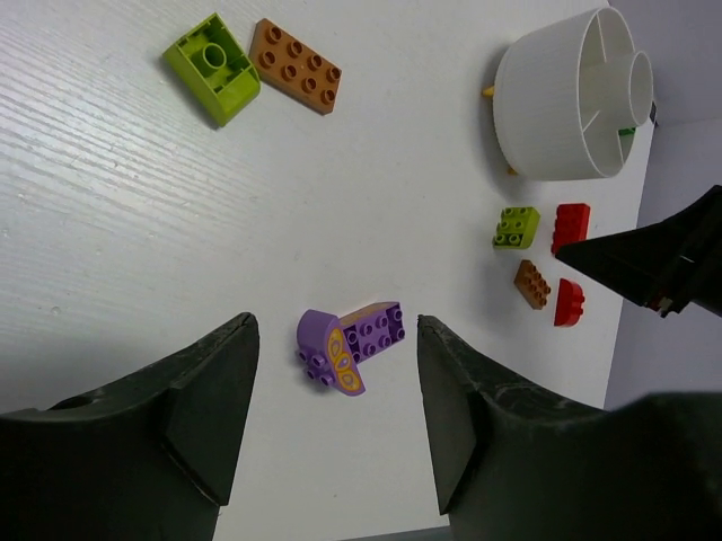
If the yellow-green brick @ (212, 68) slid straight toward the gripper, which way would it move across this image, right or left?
right
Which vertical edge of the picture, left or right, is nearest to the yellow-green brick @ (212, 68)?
left
